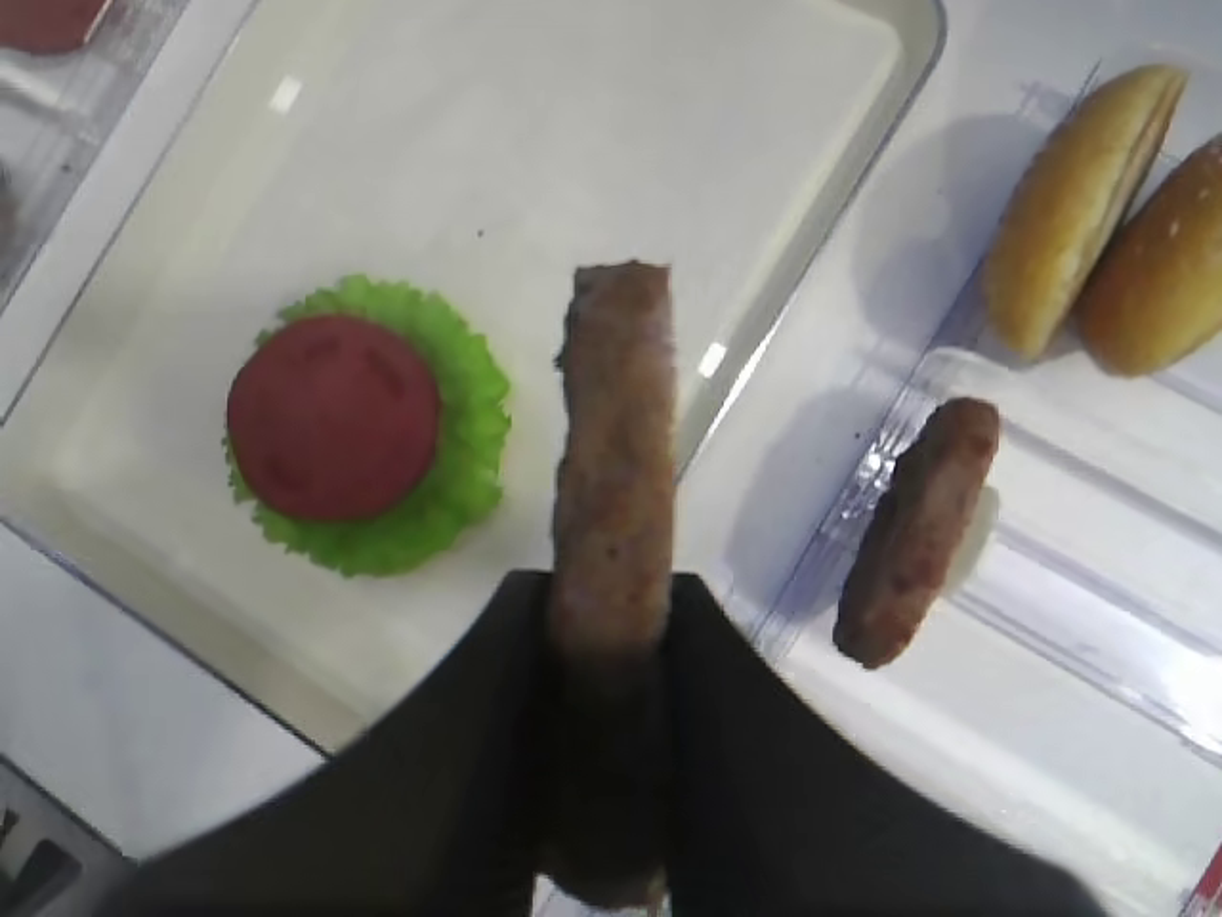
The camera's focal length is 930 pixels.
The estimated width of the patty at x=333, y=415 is 8.3cm.
